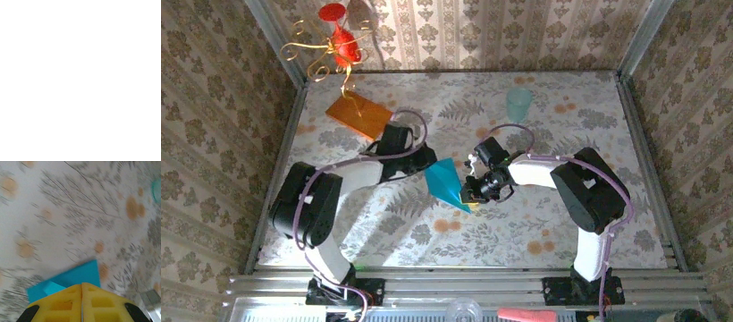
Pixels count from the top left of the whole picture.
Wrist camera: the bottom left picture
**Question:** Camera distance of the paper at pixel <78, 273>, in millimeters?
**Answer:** ~158mm

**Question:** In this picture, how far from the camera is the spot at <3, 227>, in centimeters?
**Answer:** ~11.1cm

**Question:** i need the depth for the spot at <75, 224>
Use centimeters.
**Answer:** ~16.1cm

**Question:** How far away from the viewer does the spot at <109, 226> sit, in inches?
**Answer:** ~8.1in

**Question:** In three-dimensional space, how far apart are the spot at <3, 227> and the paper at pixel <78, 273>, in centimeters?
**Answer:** ~9.4cm

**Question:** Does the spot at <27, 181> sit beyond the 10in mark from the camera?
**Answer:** no

